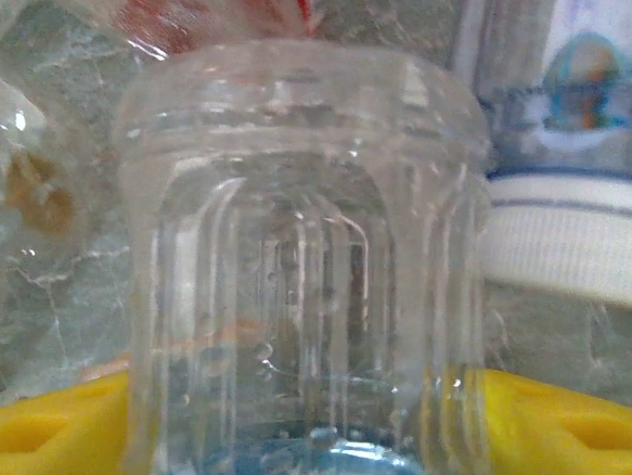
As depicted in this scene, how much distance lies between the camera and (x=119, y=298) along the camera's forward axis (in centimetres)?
11.4

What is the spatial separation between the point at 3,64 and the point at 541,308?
16.2 cm

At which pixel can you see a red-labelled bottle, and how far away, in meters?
(220, 5), 0.116 meters

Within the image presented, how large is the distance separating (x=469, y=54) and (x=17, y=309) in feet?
0.461

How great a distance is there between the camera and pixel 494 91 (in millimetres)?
108

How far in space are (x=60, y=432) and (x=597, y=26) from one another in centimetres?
14.5

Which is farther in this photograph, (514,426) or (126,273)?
(126,273)

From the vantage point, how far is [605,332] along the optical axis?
0.102m

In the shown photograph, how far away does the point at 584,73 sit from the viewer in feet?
0.349

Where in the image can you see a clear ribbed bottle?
[306,299]

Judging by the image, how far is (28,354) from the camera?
4.52 inches

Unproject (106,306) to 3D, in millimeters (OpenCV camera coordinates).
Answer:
(-57, 19, 114)

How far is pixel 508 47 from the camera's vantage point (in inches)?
4.27

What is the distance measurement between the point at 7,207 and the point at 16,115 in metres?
0.027

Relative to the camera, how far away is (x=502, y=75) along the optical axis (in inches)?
4.26

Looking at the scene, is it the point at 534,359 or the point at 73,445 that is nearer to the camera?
the point at 73,445

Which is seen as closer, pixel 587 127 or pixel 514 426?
pixel 514 426

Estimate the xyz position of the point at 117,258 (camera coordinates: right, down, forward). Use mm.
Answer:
(-54, 6, 114)

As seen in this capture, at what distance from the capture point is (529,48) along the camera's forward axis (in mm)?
108
